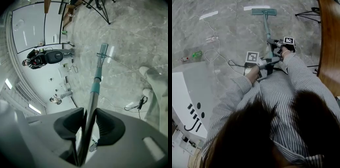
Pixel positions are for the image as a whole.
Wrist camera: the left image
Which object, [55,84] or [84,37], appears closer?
[84,37]

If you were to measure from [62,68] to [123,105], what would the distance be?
287.7 centimetres

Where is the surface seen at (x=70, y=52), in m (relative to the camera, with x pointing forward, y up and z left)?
(1.413, 0.988, 0.441)

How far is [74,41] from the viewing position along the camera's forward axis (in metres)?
1.210

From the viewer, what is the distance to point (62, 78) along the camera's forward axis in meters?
3.426

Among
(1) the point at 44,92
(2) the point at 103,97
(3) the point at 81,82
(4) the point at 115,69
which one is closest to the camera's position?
(4) the point at 115,69

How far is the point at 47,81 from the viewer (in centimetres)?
295.1

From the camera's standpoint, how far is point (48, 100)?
379.4cm

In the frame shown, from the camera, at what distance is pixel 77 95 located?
8.729 feet

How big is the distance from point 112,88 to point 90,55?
717 mm

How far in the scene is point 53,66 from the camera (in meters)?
2.643

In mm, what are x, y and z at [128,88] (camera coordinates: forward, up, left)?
(484, -58, -556)

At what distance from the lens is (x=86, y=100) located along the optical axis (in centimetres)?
179.1

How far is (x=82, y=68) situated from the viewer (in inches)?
50.10

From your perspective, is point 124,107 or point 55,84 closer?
point 124,107

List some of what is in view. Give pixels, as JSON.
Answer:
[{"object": "metal pole", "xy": [91, 101]}]

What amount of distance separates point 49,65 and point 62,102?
121.03 inches

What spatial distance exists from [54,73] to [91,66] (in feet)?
9.225
